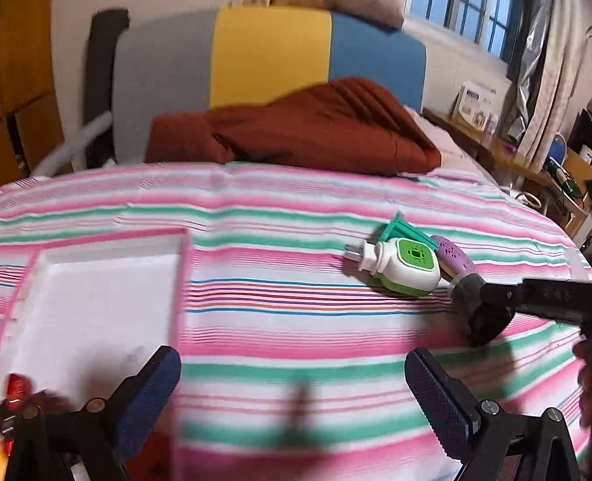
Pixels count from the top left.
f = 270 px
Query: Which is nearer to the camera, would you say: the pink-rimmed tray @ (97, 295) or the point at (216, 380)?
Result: The point at (216, 380)
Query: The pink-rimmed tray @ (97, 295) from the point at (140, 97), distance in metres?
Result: About 0.837 m
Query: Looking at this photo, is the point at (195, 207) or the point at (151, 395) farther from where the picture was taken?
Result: The point at (195, 207)
